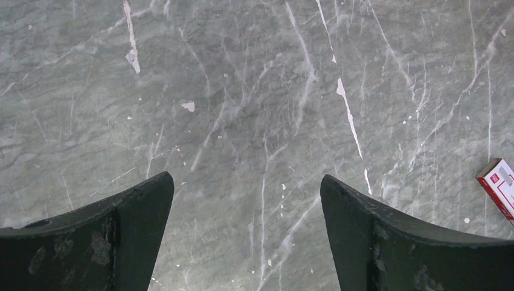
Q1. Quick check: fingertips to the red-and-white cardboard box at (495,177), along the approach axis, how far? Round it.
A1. ~10 cm

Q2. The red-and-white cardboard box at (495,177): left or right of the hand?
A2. right

